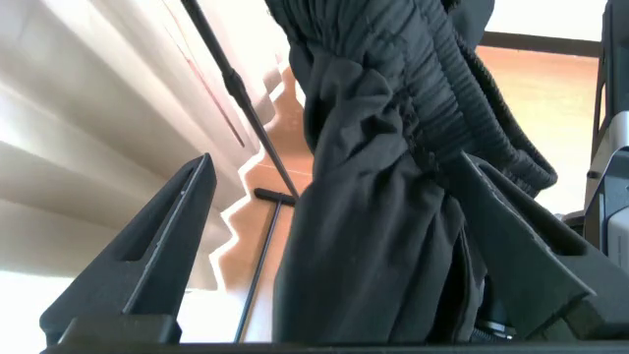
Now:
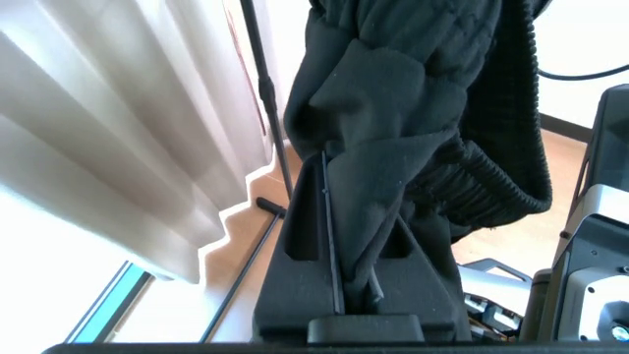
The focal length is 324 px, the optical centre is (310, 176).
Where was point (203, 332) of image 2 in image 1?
[236, 333]
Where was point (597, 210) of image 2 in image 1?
[627, 143]
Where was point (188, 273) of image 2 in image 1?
[204, 283]
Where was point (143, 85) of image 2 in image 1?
[100, 108]
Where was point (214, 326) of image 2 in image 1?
[244, 326]
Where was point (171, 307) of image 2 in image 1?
[197, 317]
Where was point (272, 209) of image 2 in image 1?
[272, 198]
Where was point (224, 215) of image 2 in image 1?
[226, 215]
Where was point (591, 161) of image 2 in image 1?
[608, 85]
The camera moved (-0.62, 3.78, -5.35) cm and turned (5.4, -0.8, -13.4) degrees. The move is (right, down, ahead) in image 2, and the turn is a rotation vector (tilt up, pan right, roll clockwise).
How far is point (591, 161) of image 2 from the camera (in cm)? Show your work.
Same point in image 1: (608, 85)
Lens distortion: small
With the camera's turn undone = (608, 85) rotated by (-5.4, 0.8, 13.4) degrees = (622, 187)
Disparity in x = 622 - 591 = 31 px
Pixels from centre = 622 - 310 = 312 px
Depth = (focal length * move right - pixels from centre * move ahead) / disparity = (324 * (-0.62) - 312 * (-5.35)) / 31 = (-200.88 - (-1669.2)) / 31 = 1468.32 / 31 = 47.4 cm
